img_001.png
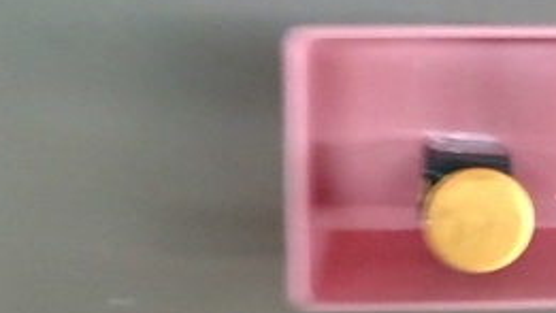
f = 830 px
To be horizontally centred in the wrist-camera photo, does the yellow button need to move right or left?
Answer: Left
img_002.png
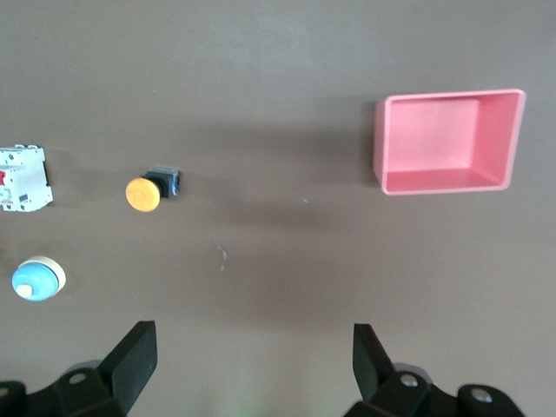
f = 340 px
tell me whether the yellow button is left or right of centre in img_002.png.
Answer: Left
